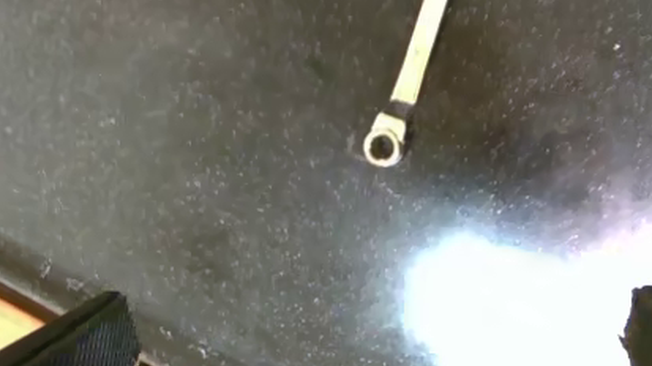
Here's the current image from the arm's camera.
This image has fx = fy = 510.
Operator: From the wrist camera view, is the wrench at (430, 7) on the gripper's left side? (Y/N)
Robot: N
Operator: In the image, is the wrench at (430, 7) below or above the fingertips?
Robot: above
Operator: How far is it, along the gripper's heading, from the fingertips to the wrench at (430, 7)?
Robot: 7.4 in
